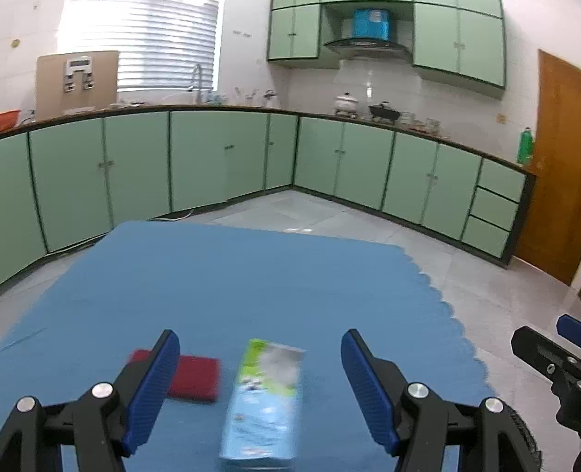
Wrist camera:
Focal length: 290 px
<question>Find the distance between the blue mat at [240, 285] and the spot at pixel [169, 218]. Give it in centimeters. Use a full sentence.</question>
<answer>The distance of the blue mat at [240, 285] from the spot at pixel [169, 218] is about 163.4 cm.</answer>
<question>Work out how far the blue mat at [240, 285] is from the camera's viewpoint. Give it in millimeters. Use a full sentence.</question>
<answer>From the viewpoint of this photo, the blue mat at [240, 285] is 367 mm away.</answer>
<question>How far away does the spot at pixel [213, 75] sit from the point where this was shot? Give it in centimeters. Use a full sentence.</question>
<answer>Relative to the camera, the spot at pixel [213, 75] sits at a depth of 225.6 cm.</answer>
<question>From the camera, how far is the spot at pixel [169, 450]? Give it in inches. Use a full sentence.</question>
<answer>The distance between the lens and the spot at pixel [169, 450] is 6.0 in.</answer>
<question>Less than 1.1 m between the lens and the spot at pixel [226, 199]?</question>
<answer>No.</answer>
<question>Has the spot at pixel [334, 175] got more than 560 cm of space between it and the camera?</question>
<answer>No.</answer>
